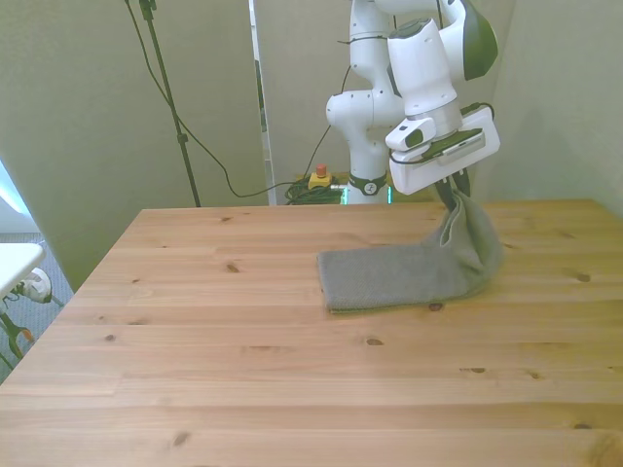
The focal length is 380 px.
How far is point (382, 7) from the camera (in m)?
0.789
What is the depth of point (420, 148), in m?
0.638
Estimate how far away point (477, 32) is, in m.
0.622
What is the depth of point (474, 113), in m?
0.663
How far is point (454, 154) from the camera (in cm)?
66.5
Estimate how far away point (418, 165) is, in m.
0.661
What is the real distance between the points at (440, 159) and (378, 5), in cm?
37.5
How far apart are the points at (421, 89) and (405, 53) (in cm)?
5.8
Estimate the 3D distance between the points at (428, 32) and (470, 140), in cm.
19.6
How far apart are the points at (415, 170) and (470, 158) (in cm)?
10.5
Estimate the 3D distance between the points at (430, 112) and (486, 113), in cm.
12.7
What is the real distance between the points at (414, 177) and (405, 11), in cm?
37.4
